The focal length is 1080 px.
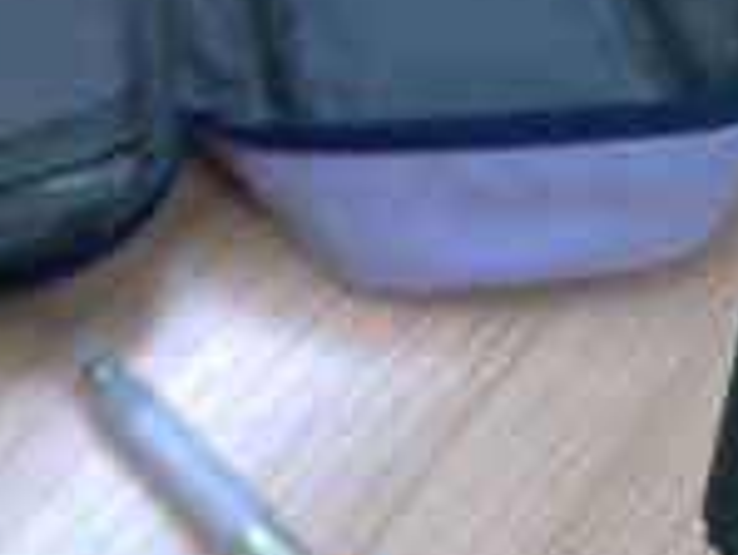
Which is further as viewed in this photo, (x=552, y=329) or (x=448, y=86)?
(x=448, y=86)

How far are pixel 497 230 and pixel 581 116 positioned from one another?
1.06 inches

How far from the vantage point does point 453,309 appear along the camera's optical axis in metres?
0.238

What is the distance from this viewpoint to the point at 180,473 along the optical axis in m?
0.195

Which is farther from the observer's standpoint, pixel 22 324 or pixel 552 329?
pixel 552 329

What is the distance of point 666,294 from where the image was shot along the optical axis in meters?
0.251

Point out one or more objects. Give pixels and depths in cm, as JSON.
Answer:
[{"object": "case", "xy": [264, 7], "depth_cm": 27.2}]

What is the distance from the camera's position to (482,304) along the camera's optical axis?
240mm

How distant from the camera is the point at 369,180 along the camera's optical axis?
0.218 metres

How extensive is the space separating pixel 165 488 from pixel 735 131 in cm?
13.2

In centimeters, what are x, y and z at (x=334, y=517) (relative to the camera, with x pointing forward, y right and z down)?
(20.5, -0.7, 4.6)

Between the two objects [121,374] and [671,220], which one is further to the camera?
[671,220]

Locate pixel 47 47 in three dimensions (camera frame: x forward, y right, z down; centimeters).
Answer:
(22.1, -6.7, -4.8)

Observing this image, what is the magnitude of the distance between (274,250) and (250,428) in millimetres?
45

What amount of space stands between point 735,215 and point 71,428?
0.527 ft

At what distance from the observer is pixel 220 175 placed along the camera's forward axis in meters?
0.248

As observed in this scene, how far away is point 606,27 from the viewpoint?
0.283 meters

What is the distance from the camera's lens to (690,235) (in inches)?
9.55
